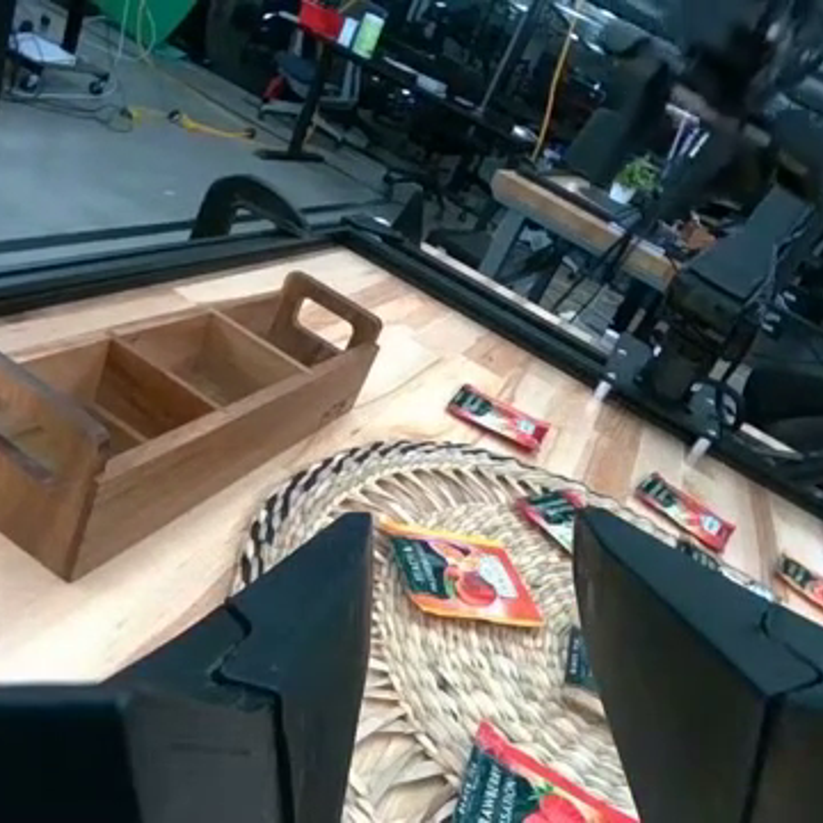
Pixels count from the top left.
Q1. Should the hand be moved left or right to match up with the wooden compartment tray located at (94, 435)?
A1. Left, I think.

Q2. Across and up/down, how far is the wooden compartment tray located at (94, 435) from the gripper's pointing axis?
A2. Move 12.0 cm left and 3.6 cm down.

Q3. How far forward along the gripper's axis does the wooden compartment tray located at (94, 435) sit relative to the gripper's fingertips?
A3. 14.1 cm or so.

